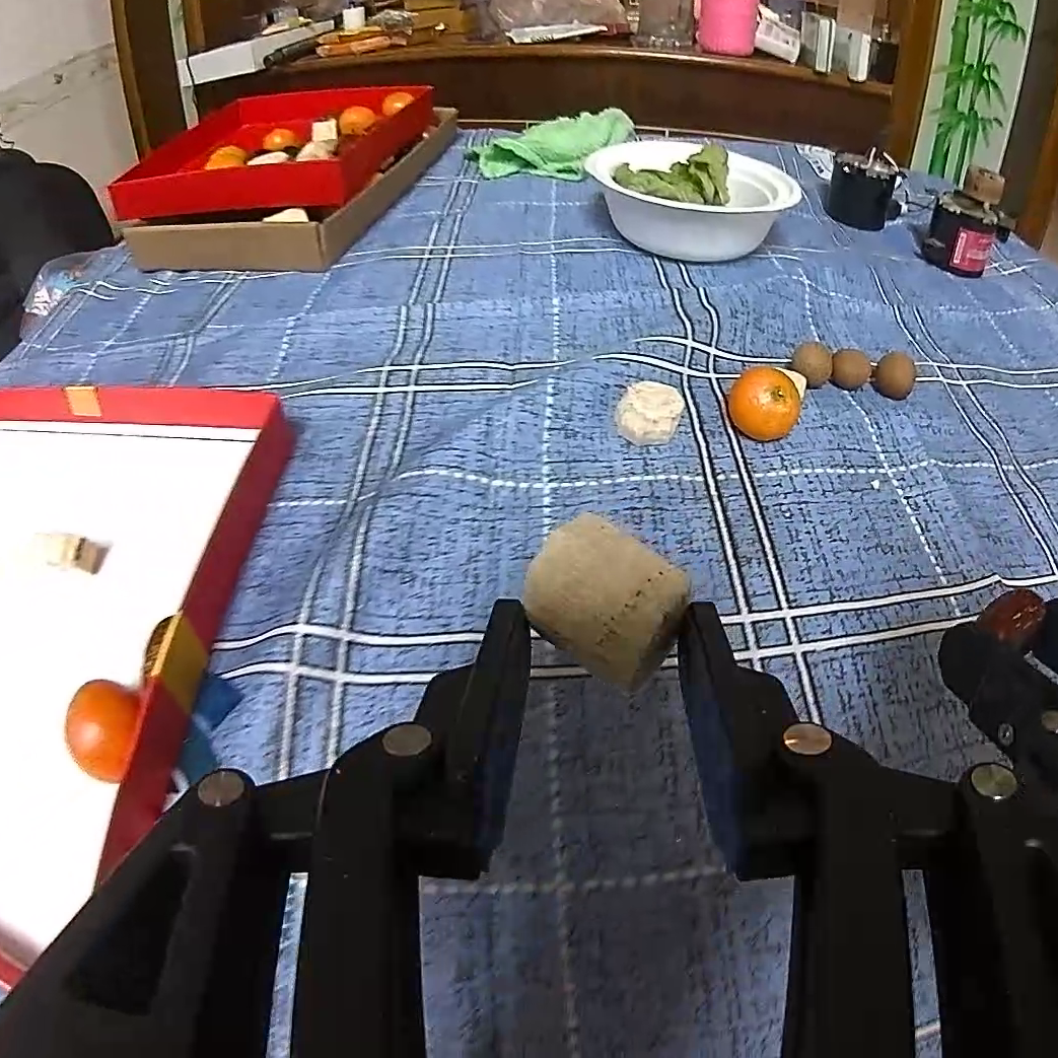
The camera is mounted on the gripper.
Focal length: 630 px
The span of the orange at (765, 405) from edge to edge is 3.2 centimetres.
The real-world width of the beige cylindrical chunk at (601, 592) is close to 2.9 centimetres.
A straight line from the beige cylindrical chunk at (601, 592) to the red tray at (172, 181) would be 48.5 centimetres long.
